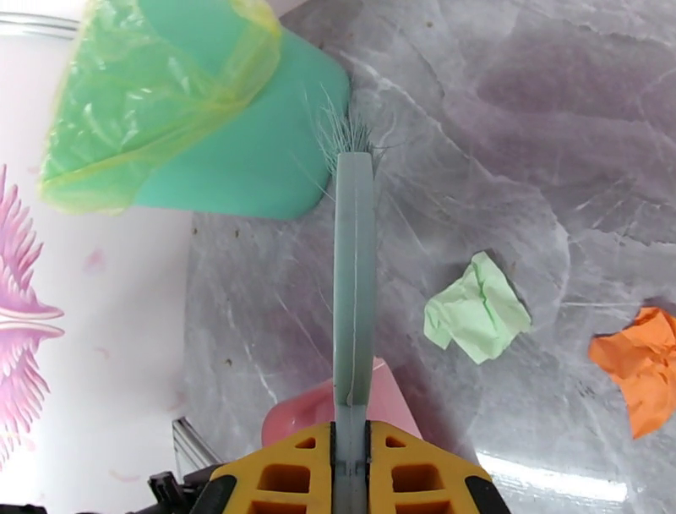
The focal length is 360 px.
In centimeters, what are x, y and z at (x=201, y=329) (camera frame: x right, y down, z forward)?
(-23.1, 11.1, 52.2)

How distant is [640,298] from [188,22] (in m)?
0.34

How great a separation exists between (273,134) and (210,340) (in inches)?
13.72

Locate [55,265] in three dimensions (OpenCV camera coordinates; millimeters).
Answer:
(-503, 11, 448)

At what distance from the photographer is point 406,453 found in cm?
7.2

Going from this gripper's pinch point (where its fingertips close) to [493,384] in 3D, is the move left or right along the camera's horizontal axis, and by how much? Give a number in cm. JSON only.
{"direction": "right", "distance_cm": 10.0}

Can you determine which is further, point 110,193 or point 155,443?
point 155,443

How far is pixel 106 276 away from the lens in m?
0.53

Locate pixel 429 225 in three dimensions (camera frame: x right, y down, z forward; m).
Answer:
(0.063, -0.025, 0.270)

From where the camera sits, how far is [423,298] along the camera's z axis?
0.884 ft

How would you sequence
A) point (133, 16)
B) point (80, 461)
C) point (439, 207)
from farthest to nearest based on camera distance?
point (80, 461)
point (439, 207)
point (133, 16)

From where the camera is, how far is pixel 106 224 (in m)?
0.52

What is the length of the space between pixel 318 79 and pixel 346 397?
29.0cm

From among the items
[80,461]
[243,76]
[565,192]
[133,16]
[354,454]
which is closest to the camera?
[354,454]

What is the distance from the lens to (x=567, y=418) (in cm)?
18.3

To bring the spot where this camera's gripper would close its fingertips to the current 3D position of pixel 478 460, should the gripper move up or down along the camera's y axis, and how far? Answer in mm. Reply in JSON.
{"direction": "down", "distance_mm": 102}

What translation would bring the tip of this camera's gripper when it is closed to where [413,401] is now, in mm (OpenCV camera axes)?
(50, 65, 177)

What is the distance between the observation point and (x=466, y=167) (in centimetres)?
25.0

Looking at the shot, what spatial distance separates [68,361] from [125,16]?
0.60 meters

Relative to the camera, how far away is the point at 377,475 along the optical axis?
0.213 ft

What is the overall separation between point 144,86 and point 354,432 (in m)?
0.22

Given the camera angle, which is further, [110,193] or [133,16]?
[110,193]

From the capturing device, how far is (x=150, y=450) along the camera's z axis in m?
0.59

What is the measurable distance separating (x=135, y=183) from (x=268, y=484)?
224 millimetres

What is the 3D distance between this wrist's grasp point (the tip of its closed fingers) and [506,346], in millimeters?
164

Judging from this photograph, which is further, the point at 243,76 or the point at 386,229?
the point at 386,229

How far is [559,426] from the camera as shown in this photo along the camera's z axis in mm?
185
